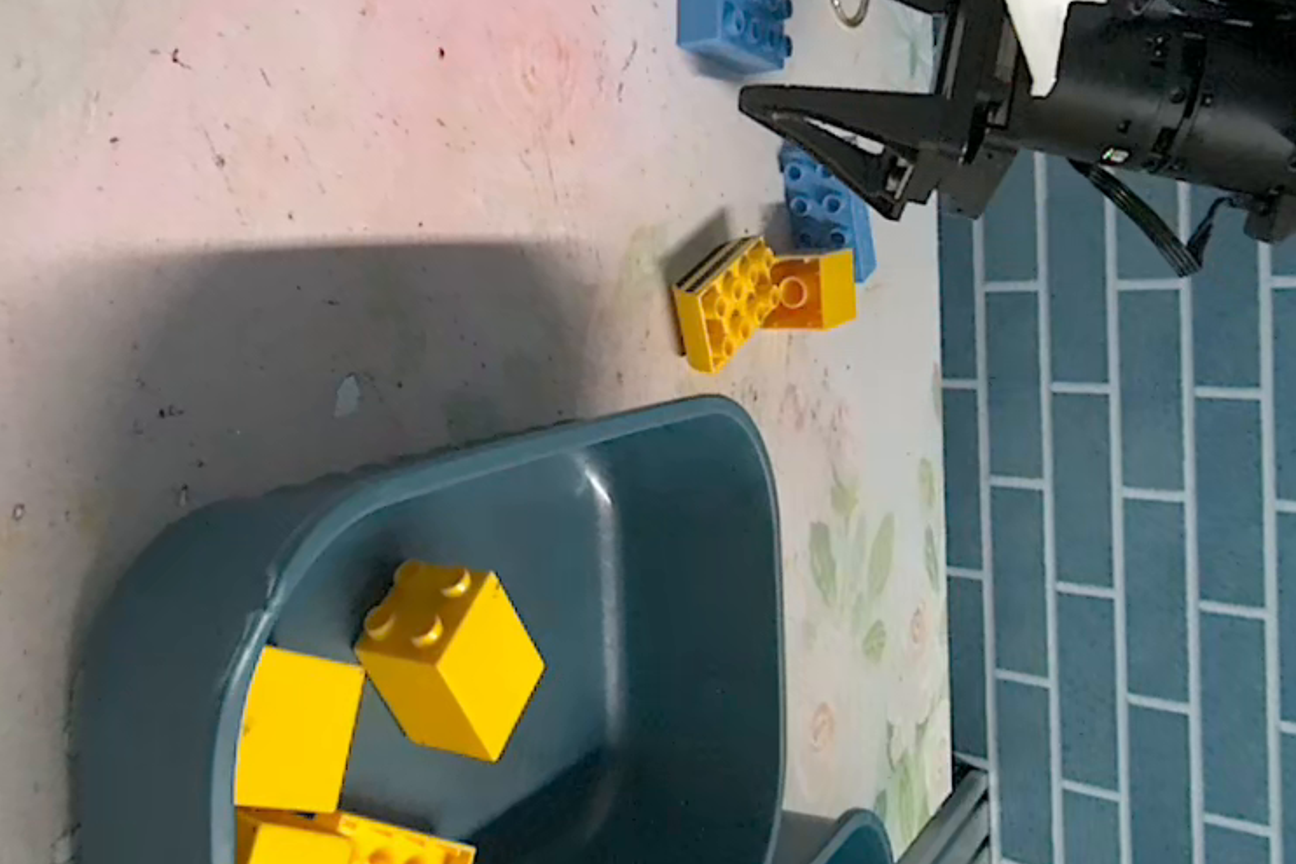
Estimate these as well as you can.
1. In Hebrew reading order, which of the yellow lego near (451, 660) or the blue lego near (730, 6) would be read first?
the blue lego
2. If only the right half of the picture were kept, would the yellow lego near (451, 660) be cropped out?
yes
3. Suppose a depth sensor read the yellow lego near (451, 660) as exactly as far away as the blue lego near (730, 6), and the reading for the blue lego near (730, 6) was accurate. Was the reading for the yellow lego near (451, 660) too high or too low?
too high
